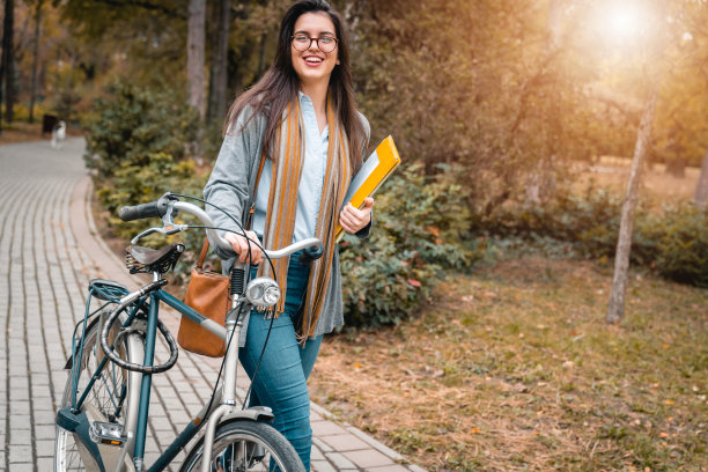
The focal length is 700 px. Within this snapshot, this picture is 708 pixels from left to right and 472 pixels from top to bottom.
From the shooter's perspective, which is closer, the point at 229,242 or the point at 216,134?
the point at 229,242

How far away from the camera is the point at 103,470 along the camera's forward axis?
2523mm

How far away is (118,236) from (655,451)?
8.12 metres

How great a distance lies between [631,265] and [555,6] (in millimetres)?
5821

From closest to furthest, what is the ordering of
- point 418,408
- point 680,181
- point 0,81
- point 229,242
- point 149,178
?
point 229,242
point 418,408
point 149,178
point 0,81
point 680,181

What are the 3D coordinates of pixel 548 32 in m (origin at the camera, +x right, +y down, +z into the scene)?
(2.66, -2.77, 9.59)

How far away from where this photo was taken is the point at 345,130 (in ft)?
8.65

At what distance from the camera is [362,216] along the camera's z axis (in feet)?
7.95

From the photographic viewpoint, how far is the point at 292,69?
253 cm

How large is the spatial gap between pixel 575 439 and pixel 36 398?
3368 mm

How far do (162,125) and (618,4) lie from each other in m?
7.60

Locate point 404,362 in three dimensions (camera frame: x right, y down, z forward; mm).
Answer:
(417, 1050, 5820)

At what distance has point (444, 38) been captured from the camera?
11.4 metres

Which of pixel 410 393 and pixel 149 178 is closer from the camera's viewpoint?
pixel 410 393

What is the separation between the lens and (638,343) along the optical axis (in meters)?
6.76

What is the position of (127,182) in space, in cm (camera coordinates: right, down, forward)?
(-334, -80, 1038)

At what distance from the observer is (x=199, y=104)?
18750 millimetres

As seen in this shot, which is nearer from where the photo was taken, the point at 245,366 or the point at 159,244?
the point at 245,366

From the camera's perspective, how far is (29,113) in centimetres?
4434

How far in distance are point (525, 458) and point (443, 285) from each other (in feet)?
14.0

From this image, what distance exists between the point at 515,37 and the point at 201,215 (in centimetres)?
1116

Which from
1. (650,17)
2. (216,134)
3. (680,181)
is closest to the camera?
(650,17)

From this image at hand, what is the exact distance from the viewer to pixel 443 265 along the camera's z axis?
27.9ft
